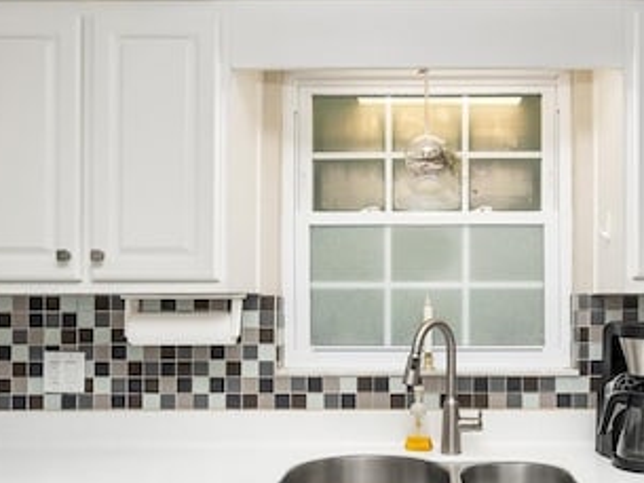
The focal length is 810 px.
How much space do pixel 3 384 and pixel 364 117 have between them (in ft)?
4.40

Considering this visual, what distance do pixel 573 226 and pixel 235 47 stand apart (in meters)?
1.09

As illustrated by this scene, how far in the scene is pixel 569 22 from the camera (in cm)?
204

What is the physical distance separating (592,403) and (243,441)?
3.41ft

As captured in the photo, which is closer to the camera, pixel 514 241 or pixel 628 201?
pixel 628 201

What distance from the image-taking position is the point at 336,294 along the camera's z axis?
8.22ft

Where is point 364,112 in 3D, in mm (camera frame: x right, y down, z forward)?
(135, -392, 2516)

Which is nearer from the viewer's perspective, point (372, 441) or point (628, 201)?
point (628, 201)

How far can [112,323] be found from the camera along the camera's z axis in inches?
98.1

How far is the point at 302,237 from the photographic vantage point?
8.25ft

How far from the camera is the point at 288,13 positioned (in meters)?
2.14

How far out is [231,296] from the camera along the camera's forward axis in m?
2.24

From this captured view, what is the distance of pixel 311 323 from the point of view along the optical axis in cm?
250

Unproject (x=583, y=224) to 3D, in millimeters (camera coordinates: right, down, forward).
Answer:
(771, -51, 2320)

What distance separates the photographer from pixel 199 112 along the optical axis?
2146 mm

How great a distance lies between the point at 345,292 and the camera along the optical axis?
2.50 meters

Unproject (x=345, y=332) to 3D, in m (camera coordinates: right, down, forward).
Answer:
(0.07, 0.28, 2.49)

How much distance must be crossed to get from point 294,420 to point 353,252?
0.54m

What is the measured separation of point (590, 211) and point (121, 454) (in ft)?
4.96

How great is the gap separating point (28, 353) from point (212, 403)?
567mm
